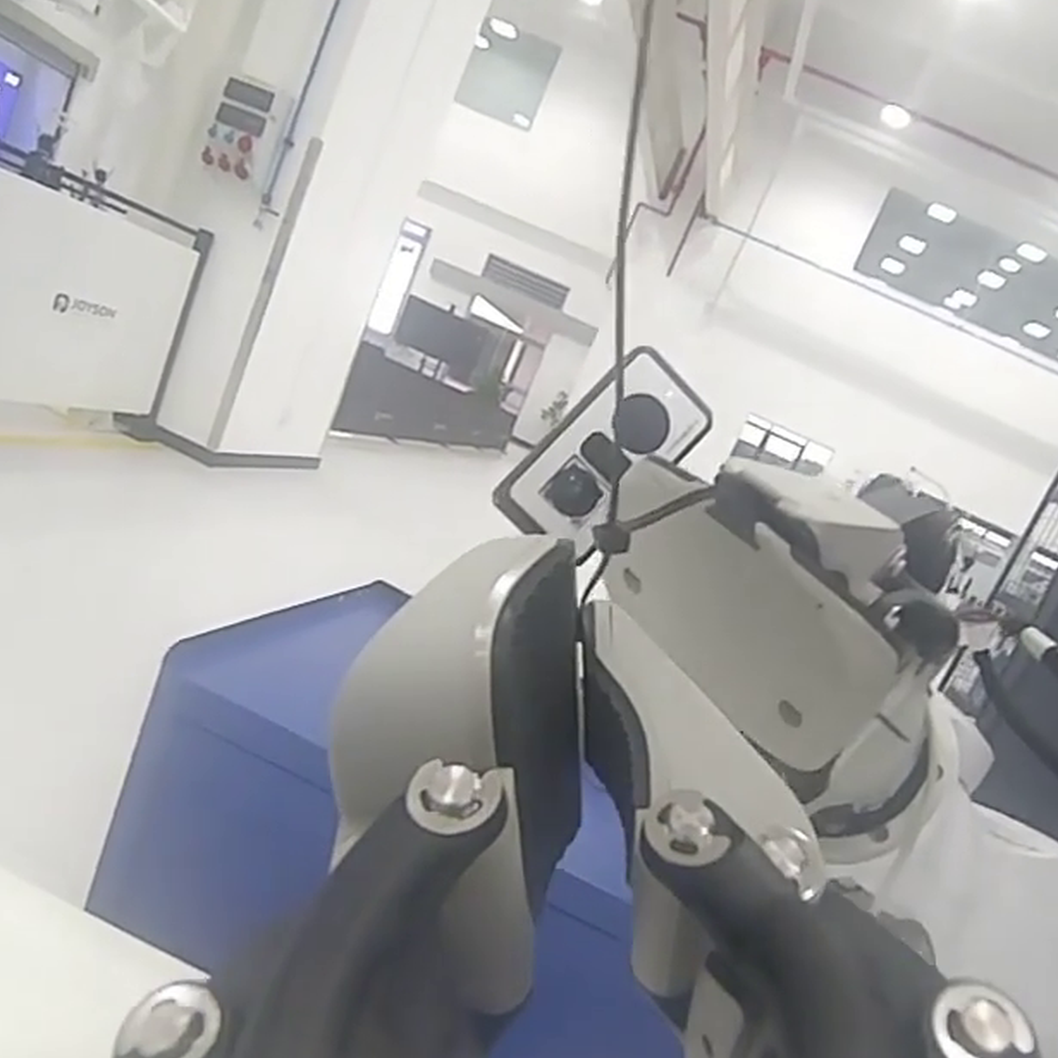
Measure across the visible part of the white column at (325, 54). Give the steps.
True size ≈ 100.8 cm
Opposite edges: (253, 26), (449, 102)
Size in pixels = √((449 − 253)² + (102 − 26)²) = 210 px
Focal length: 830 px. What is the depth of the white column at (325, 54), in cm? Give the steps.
Distance from the camera = focal length × true size ÷ size in pixels = 830 × 100.8 ÷ 210 = 398.4 cm
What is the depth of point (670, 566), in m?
0.145
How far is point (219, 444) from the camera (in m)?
4.160
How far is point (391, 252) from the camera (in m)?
4.574
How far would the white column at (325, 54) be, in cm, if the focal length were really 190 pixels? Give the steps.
Distance from the camera = focal length × true size ÷ size in pixels = 190 × 100.8 ÷ 210 = 91.2 cm
